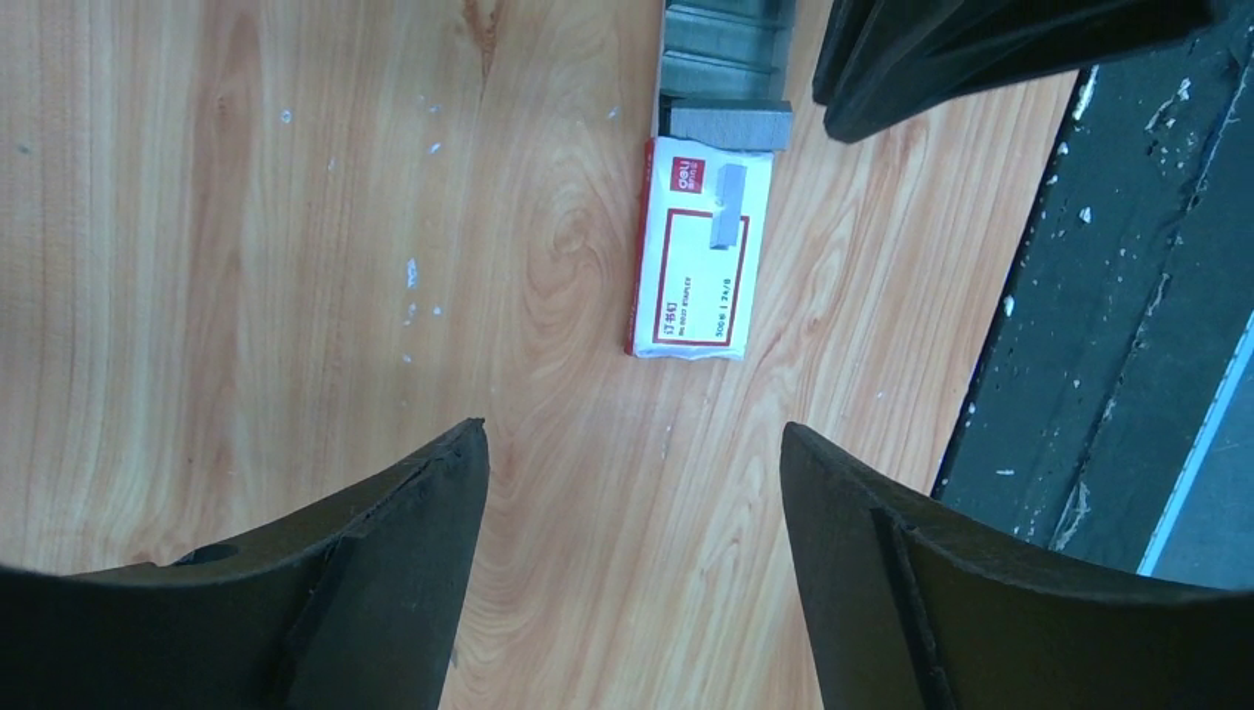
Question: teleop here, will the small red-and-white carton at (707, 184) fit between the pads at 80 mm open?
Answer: Yes.

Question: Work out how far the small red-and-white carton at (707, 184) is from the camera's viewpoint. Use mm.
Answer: The camera is 195 mm from the small red-and-white carton at (707, 184).

